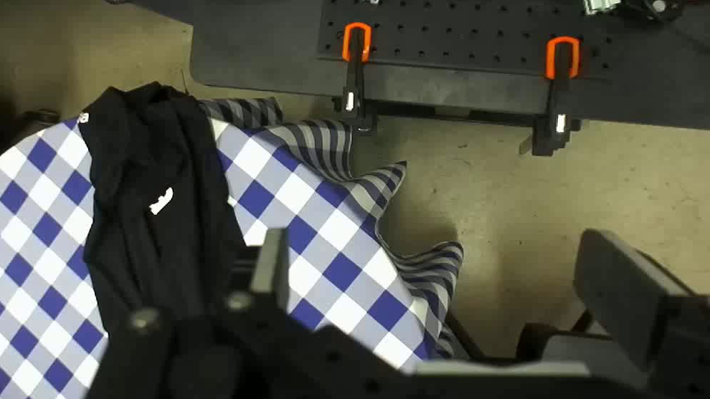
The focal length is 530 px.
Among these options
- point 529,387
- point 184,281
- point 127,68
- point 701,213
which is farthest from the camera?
point 127,68

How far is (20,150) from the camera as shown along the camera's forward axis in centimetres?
82.5

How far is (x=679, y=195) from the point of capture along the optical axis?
4.251 ft

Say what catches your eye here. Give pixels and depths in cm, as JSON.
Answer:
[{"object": "perforated plate", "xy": [460, 39], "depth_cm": 64.7}, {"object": "dark bench", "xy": [260, 23], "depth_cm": 68.8}]

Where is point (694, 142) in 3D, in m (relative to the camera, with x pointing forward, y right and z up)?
(1.288, 0.806, 0.136)

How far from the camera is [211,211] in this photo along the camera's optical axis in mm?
756

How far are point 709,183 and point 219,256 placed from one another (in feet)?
3.83

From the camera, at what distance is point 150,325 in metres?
0.10

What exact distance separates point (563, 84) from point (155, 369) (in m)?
0.62

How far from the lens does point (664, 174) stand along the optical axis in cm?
130.1

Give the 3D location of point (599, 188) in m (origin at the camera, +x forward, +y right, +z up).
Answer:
(1.327, 0.601, 0.029)

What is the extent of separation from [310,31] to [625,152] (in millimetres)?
964

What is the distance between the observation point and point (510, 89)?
649 millimetres

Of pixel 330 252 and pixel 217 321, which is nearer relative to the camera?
pixel 217 321

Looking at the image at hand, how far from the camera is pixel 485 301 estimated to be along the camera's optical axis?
138.4 centimetres

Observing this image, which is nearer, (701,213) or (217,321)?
(217,321)

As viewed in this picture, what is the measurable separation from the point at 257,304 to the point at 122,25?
168.7 centimetres

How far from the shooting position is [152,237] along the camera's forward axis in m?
0.78
